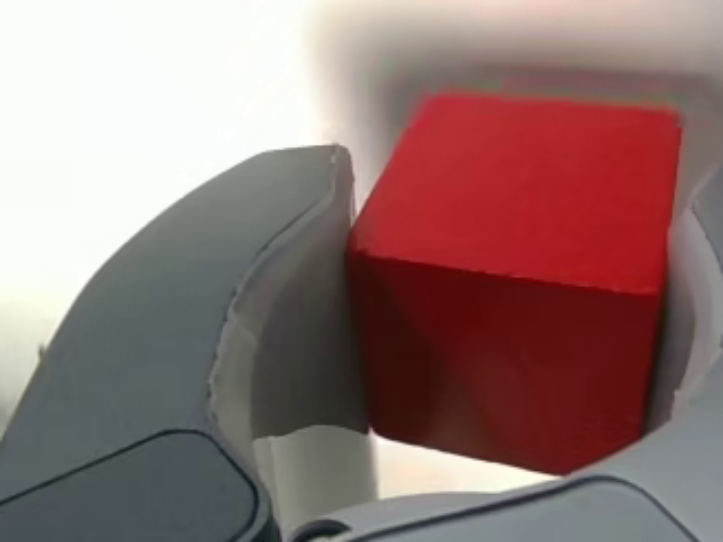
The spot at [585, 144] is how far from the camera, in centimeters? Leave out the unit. 11.9
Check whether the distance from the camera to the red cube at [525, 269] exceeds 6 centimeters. Yes.
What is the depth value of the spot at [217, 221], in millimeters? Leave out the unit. 101
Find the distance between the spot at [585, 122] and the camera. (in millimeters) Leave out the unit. 123
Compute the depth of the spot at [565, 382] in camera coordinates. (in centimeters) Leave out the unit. 10.7
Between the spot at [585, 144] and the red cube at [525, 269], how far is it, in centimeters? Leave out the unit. 2.8
